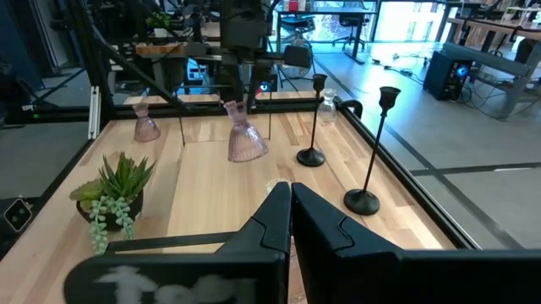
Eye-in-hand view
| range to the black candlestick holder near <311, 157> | 0.66m |
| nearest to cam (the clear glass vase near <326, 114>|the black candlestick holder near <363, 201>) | The black candlestick holder |
